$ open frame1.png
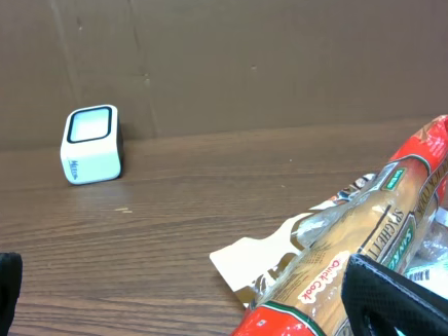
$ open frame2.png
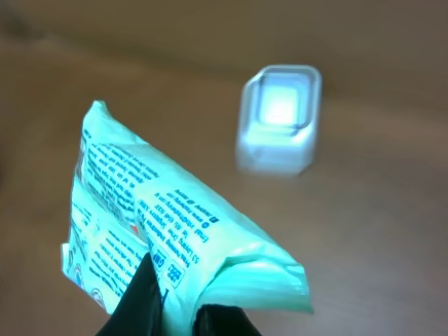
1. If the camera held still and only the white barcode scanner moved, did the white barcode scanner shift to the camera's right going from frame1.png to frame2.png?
Yes.
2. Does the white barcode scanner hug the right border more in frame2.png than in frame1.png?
Yes.
